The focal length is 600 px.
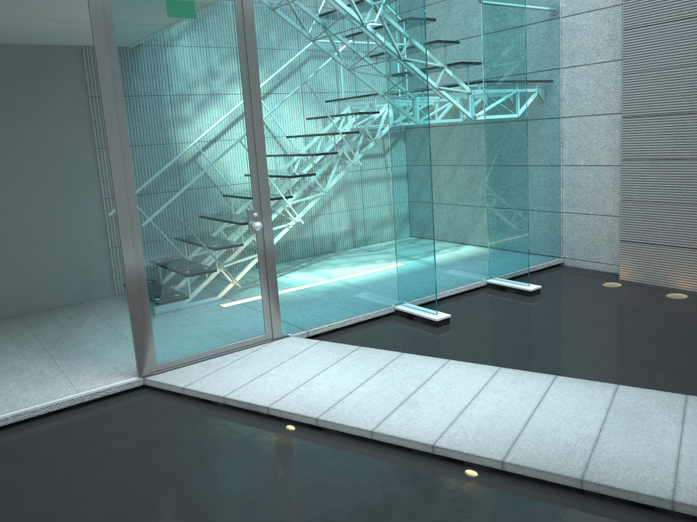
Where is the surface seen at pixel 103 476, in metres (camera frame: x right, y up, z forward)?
(-0.96, -0.92, 2.35)

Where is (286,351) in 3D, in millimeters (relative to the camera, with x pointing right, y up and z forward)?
(-350, -635, 3426)

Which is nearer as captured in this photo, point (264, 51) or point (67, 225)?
point (264, 51)

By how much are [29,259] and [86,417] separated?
2201mm

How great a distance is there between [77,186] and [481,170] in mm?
3148

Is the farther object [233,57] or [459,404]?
[233,57]

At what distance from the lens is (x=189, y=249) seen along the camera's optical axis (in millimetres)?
3277

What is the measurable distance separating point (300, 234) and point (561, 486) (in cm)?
210

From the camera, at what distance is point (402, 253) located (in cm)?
409

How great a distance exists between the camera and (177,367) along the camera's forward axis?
330cm

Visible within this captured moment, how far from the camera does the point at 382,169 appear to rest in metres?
4.01

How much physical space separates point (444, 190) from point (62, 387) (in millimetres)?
2744

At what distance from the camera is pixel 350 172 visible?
12.6 ft

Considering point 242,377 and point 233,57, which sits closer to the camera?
point 242,377

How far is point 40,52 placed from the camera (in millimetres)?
4506

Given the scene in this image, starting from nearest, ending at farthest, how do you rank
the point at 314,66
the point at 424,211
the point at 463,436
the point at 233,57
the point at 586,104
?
the point at 463,436 < the point at 233,57 < the point at 314,66 < the point at 424,211 < the point at 586,104

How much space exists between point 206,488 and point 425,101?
8.20ft

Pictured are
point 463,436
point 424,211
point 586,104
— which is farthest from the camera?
point 586,104

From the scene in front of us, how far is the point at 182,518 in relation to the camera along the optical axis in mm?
2060

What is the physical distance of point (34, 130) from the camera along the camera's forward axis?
14.9 ft

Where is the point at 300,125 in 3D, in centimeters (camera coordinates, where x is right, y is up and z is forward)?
(-29, 69, 360)

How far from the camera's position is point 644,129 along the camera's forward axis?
4.35 metres

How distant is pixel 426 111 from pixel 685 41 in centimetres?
189
